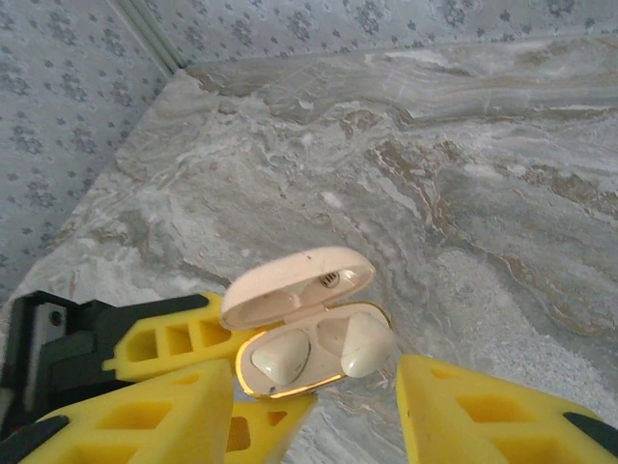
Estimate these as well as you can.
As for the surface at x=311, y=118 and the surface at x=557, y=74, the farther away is the surface at x=311, y=118.
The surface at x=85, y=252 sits 534 mm from the camera.
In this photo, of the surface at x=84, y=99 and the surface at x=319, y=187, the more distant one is the surface at x=84, y=99.
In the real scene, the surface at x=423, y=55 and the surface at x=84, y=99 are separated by 558 mm, point to point.
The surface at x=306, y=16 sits 568 mm from the camera.
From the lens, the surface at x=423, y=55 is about 498 mm away.
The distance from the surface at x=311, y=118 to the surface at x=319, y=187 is 124 mm.
